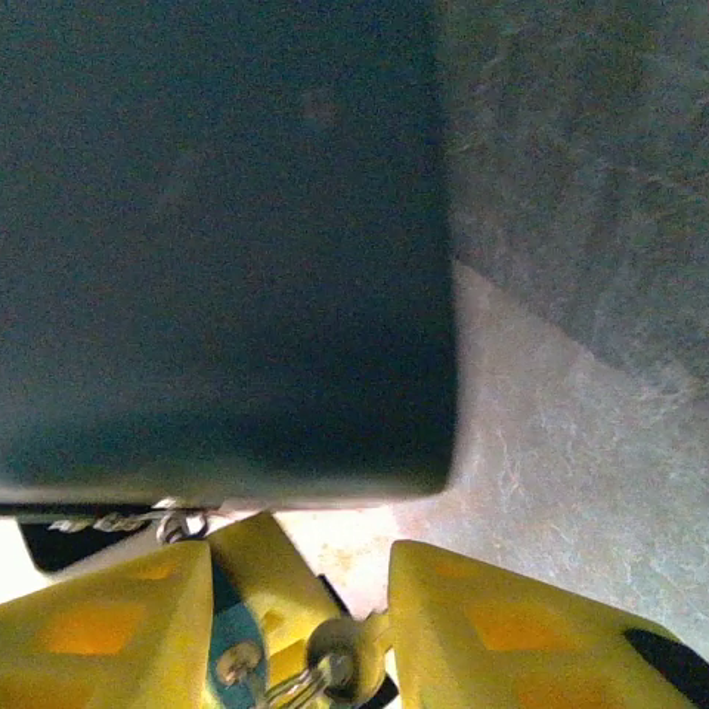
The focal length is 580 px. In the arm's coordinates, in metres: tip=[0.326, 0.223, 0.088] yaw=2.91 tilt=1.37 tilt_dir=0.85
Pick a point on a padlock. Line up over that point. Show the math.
Padlock: at (223, 655)
Spot straight below the gripper: (706, 381)
Offset right in the picture ≈ 0.010 m (measured in the arm's xy plane; from this camera angle, the point appears left of the landing spot)
Offset up in the picture ≈ -0.009 m
Picture right, in the arm's axes = (cos(yaw), sin(yaw)) = (cos(2.91), sin(2.91)) = (-0.973, 0.230)
Picture up, in the arm's axes = (-sin(yaw), cos(yaw)) = (-0.230, -0.973)
Move = offset right * picture right + offset up * picture up = 0.010 * (-0.973, 0.230) + (-0.009) * (-0.230, -0.973) = (-0.008, 0.011) m
Goal = tip + move = (0.326, 0.223) + (-0.008, 0.011) = (0.318, 0.234) m
Distance to move = sqrt((-0.008)^2 + 0.011^2) = 0.014 m
Lined up before the move (within 0.02 m)? 0.014 < 0.02, so yes
